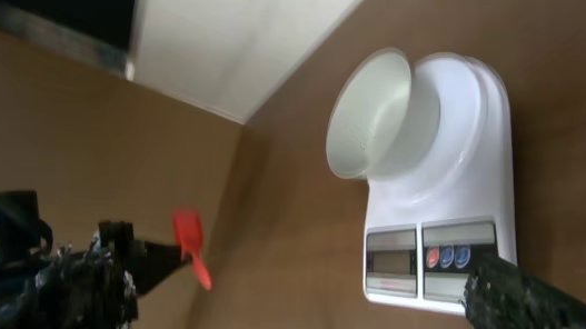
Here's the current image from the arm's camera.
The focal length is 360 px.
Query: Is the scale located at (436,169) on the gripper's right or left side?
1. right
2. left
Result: 1
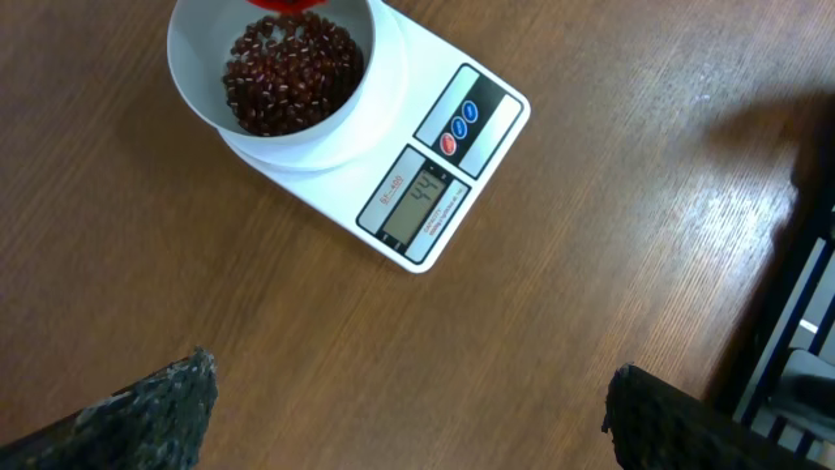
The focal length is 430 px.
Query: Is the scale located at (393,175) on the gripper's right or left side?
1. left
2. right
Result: 1
